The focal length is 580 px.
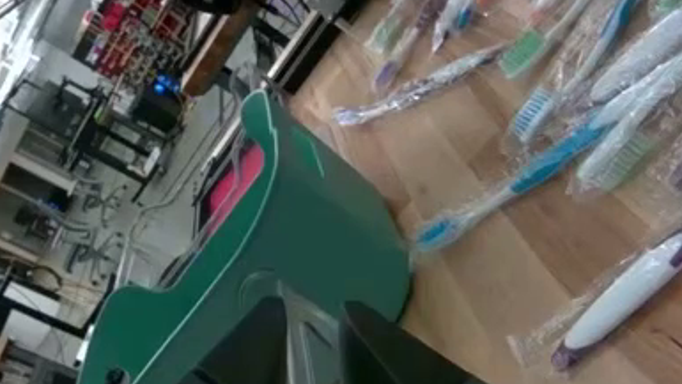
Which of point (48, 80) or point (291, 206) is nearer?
point (291, 206)

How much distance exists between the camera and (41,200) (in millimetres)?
3950

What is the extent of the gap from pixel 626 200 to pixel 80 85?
446.5cm

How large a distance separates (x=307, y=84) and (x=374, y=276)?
1.489 feet

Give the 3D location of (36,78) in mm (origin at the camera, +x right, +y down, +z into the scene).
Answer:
(-2226, -837, 3999)

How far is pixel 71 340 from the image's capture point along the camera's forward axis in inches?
149.75

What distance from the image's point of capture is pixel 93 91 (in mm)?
4170

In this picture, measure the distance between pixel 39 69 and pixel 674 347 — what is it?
14.938ft

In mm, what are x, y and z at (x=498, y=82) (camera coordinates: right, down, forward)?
(101, -71, 396)

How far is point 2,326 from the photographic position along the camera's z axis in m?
3.19

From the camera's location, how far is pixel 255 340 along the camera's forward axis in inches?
3.23

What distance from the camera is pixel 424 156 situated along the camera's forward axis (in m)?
0.43

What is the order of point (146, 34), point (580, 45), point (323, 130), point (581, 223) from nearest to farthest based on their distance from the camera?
point (581, 223), point (580, 45), point (323, 130), point (146, 34)

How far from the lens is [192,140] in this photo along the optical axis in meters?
4.45

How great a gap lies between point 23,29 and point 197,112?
1381 mm

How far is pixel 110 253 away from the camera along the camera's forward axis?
4.15 meters

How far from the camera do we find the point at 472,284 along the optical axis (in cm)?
31.9

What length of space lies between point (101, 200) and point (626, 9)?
433.4cm

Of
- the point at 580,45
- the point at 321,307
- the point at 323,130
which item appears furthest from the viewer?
the point at 323,130

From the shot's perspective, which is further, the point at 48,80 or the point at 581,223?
the point at 48,80

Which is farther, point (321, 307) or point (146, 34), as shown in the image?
point (146, 34)

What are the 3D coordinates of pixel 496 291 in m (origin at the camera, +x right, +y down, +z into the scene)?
(0.078, 0.051, 0.302)

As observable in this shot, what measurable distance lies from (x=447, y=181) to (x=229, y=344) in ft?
1.05
